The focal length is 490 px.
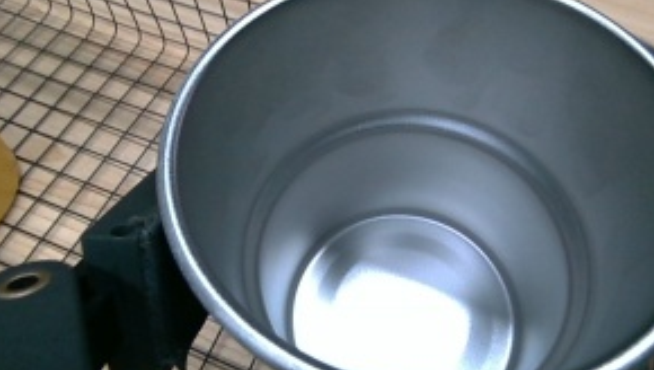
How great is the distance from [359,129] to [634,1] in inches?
8.85

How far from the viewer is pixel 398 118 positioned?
0.110 metres

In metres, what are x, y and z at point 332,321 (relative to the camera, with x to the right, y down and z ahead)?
(0.002, 0.032, 0.119)

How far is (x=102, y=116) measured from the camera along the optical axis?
0.713ft

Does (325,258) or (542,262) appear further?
(325,258)

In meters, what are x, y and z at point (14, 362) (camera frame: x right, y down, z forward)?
(-0.032, 0.018, 0.054)

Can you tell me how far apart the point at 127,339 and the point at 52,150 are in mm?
163

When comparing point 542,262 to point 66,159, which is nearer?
point 542,262

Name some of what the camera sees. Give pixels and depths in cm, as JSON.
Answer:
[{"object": "steel cup", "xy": [438, 190], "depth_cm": 12.3}]

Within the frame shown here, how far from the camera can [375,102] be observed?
0.345ft

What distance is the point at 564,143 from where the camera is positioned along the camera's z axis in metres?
0.091

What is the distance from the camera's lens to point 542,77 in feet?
0.292

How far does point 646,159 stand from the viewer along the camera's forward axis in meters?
0.075

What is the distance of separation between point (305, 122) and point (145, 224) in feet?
0.130

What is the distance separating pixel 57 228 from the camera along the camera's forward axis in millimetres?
192

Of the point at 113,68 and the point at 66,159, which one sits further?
the point at 113,68

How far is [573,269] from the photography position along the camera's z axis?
93 millimetres
